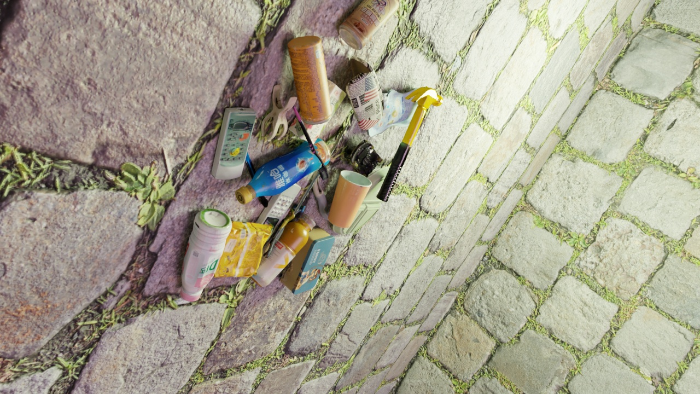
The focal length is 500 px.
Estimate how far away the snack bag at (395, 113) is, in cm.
121.0
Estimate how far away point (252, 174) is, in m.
0.968
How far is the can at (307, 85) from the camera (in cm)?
88.0
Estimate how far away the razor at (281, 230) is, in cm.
110.7
